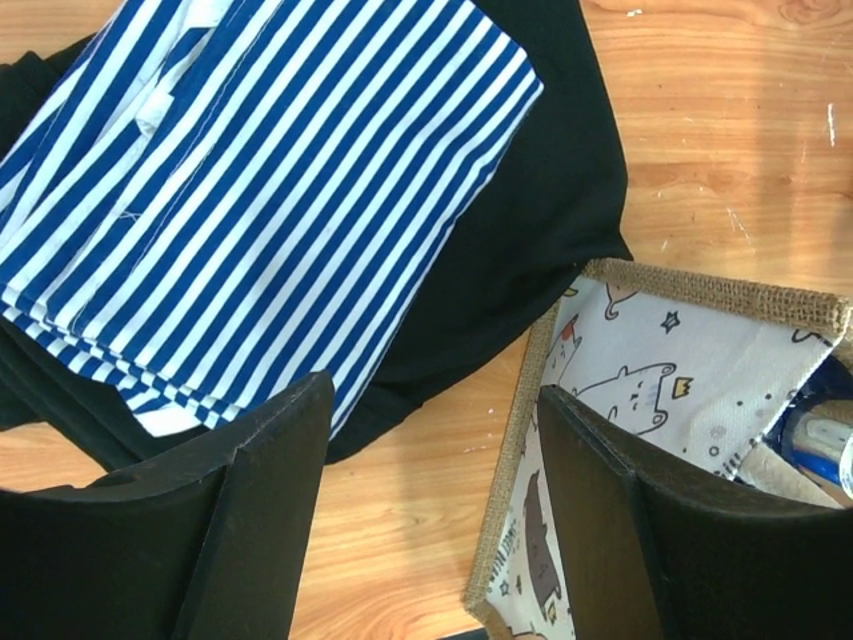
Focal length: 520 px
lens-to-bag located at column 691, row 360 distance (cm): 18
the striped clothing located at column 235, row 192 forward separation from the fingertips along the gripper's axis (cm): 8
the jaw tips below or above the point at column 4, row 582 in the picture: above
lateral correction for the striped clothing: left
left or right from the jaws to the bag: right
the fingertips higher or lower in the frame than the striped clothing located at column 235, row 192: lower
